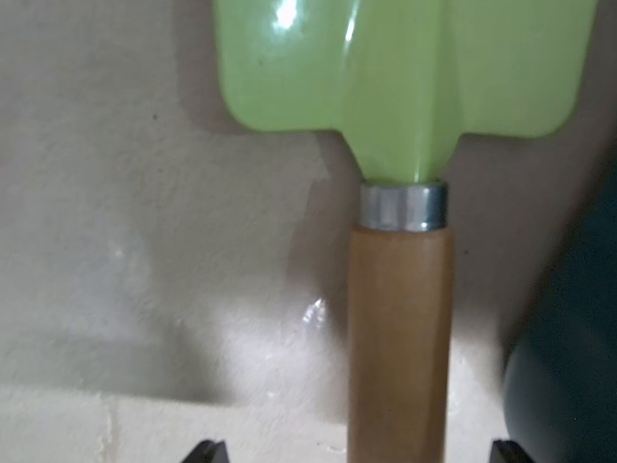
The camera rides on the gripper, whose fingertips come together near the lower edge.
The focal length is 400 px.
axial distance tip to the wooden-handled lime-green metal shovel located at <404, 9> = 22 mm
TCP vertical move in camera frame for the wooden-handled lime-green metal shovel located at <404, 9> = up
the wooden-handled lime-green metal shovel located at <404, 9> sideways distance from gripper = 8 mm right
